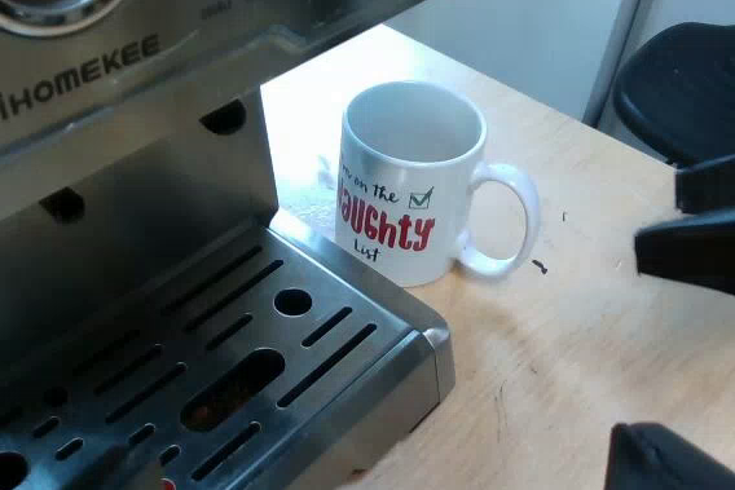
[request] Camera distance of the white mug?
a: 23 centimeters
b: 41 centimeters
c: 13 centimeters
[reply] b: 41 centimeters
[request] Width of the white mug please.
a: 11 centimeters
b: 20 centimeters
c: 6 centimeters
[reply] a: 11 centimeters
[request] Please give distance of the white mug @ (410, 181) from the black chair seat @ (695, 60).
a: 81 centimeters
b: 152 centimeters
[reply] a: 81 centimeters
